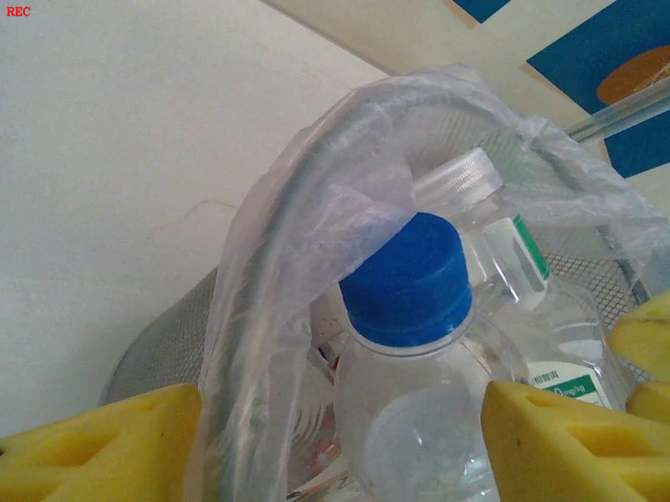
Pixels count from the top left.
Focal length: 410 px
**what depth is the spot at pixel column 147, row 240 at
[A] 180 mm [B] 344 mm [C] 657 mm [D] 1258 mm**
[B] 344 mm

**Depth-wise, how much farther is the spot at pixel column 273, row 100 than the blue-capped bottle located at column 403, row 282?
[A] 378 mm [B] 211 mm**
[A] 378 mm

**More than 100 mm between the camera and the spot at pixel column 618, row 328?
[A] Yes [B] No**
[A] Yes

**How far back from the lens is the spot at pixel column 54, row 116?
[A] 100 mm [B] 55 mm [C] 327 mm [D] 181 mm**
[C] 327 mm

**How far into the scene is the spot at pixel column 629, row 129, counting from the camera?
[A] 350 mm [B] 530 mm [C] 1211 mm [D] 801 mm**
[D] 801 mm

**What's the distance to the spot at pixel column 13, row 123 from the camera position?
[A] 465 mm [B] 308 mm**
[B] 308 mm

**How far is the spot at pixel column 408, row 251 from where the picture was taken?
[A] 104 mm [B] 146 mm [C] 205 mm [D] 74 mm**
[A] 104 mm

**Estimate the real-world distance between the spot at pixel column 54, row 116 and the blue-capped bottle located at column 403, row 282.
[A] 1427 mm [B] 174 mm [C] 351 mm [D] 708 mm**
[C] 351 mm

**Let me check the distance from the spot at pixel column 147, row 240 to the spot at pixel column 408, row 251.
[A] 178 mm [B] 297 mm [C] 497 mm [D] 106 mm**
[B] 297 mm

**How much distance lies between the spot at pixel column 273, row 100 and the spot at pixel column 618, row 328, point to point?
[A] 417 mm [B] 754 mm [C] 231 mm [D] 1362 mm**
[A] 417 mm

